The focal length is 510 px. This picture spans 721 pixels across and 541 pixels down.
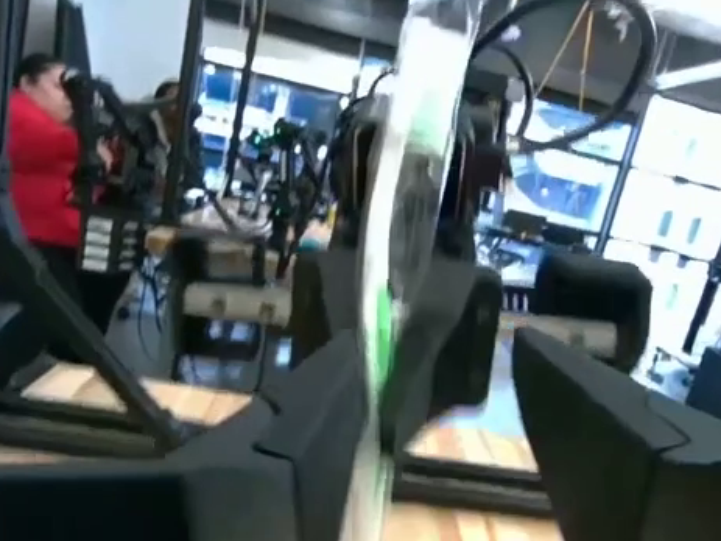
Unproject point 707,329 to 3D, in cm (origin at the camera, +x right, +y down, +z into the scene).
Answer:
(265.1, 45.3, 366.7)

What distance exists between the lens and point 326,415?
73 millimetres

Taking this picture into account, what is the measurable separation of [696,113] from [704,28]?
30.83 inches

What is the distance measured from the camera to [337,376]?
0.270 ft

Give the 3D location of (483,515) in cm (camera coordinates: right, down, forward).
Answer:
(14.2, 28.1, 57.4)

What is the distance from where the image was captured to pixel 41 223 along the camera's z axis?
5.615 feet

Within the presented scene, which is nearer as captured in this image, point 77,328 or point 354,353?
point 354,353

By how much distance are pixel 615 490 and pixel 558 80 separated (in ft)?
14.88

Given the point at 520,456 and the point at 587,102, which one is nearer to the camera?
the point at 520,456

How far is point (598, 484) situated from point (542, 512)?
1.994 feet

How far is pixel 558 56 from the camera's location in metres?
3.95

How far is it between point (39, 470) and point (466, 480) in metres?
0.65

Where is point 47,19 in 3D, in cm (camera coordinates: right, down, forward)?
(-200.8, -161.5, 339.6)

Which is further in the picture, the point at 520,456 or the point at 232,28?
the point at 232,28

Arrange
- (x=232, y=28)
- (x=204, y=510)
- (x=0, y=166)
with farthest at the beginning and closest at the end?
(x=232, y=28) > (x=0, y=166) > (x=204, y=510)

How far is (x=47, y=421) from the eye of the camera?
22.74 inches

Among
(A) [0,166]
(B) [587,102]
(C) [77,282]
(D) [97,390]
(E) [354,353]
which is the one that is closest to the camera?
(E) [354,353]

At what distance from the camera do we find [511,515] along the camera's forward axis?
0.58m

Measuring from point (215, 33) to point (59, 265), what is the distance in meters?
2.54

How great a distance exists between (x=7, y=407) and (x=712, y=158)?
16.755 feet

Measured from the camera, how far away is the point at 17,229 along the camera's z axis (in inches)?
20.28

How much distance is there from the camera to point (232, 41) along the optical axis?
11.798 feet

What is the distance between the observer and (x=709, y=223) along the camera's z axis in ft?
14.04
